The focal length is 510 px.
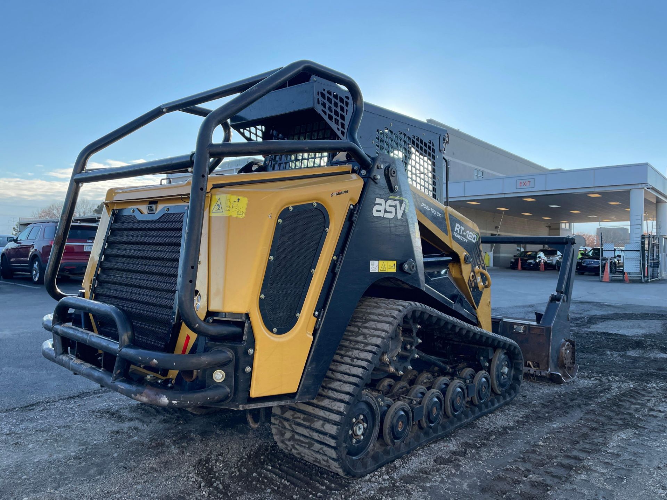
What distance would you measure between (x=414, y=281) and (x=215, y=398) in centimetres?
156

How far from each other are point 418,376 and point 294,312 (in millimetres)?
1539

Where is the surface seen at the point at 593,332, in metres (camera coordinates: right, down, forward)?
(4.42, 1.40, 8.62)

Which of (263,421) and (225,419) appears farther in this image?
(225,419)

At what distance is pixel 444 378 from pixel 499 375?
0.94 meters

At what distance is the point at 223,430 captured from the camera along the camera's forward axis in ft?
12.3

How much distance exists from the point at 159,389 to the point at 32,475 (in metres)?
1.27

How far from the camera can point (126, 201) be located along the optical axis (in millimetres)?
3396

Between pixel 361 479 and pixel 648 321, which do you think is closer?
pixel 361 479

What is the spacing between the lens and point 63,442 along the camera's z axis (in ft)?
11.7

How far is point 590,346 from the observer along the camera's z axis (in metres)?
7.49

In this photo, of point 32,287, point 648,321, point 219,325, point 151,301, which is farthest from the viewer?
point 32,287

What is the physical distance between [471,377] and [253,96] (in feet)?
9.53

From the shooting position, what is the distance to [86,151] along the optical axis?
3.43m

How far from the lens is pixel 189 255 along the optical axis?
7.77 ft

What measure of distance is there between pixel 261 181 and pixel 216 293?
2.07 feet

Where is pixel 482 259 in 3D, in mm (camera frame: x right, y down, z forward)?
(1470, 98, 5008)

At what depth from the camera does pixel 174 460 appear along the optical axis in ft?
10.6

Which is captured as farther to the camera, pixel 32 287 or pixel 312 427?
pixel 32 287

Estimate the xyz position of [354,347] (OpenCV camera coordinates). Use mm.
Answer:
(127, 585, 3055)

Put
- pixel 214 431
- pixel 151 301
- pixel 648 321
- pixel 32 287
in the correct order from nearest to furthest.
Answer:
pixel 151 301
pixel 214 431
pixel 648 321
pixel 32 287

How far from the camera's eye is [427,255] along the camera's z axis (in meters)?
4.27

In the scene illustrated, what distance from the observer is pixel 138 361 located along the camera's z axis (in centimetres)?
248
